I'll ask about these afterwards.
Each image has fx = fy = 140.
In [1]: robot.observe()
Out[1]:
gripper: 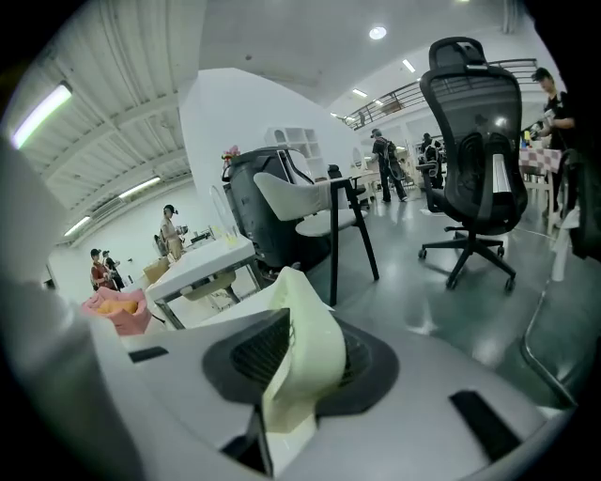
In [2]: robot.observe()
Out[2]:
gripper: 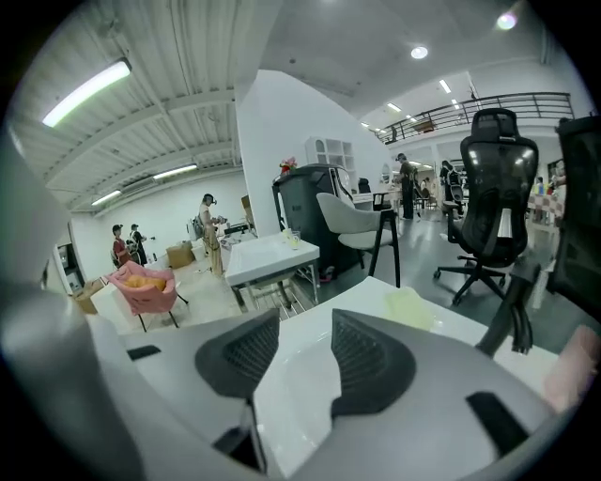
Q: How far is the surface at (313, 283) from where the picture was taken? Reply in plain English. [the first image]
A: 1.02 m from the camera.
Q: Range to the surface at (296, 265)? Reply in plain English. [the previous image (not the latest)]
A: Close to 1.12 m.
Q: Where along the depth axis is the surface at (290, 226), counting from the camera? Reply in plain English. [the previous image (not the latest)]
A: It's 1.09 m away.
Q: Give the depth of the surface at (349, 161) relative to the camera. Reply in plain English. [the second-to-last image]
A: 3.24 m from the camera.
